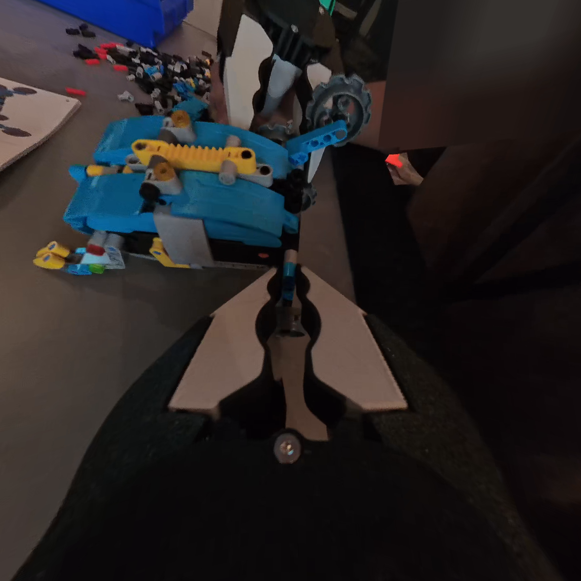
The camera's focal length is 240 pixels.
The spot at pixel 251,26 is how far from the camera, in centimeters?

Approximately 16.7 centimeters.

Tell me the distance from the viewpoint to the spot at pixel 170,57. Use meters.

Approximately 0.377 meters.

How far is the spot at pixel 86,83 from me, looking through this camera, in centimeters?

Approximately 28.0 centimeters.

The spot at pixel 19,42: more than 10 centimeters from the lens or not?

Yes.

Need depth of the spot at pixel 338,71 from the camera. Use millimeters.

Approximately 201 millimeters.

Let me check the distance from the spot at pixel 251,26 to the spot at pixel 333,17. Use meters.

Approximately 3.304 meters.

